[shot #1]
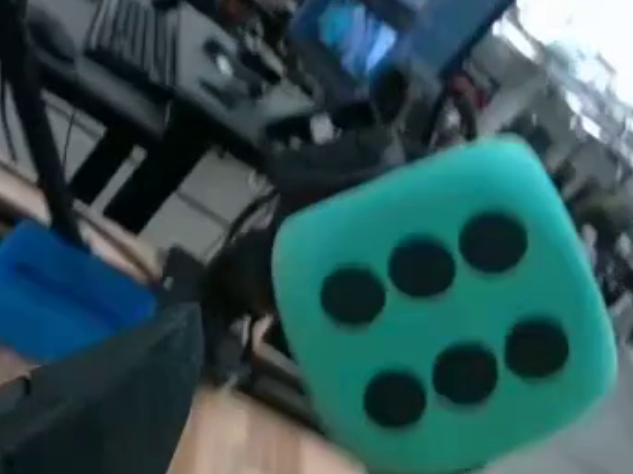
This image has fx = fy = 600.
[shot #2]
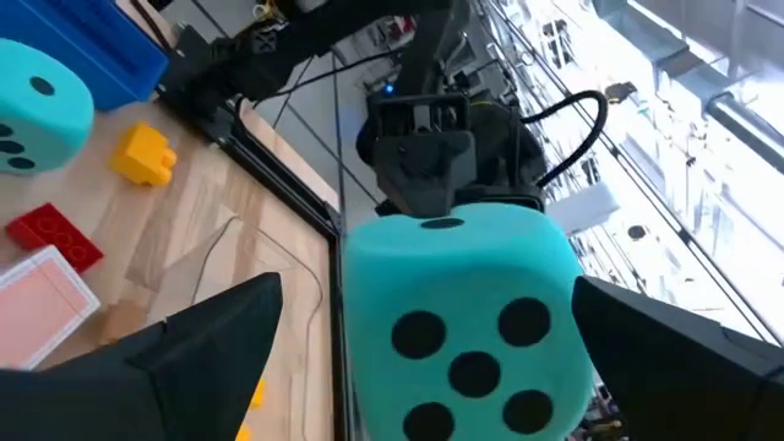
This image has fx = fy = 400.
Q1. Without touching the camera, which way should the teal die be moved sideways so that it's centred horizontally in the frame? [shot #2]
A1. right

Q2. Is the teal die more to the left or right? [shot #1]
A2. right

